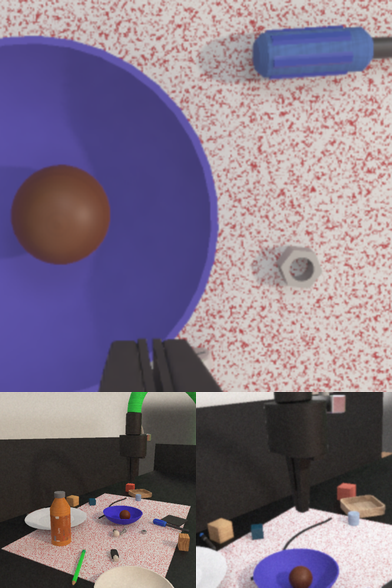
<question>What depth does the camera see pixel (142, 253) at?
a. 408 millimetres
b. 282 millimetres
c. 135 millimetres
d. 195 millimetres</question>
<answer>b</answer>
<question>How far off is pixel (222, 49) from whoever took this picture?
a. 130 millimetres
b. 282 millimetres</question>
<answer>b</answer>
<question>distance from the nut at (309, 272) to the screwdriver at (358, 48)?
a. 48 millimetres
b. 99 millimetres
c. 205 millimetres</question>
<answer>b</answer>
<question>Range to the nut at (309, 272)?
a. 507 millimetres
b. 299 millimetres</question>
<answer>b</answer>
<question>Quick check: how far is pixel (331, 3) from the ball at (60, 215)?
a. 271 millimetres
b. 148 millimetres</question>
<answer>b</answer>
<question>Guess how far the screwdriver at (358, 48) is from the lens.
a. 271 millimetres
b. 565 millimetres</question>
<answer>a</answer>
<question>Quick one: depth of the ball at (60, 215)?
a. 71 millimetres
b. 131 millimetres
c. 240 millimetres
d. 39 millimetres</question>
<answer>c</answer>
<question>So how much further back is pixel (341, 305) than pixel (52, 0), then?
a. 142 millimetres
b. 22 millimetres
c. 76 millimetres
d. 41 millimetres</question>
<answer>d</answer>
